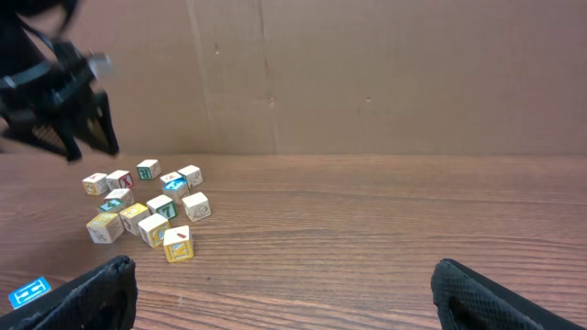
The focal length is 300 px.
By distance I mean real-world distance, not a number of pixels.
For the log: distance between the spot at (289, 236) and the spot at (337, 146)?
27.9 centimeters

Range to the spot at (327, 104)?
59.1 centimeters

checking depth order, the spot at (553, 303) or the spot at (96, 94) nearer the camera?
the spot at (553, 303)

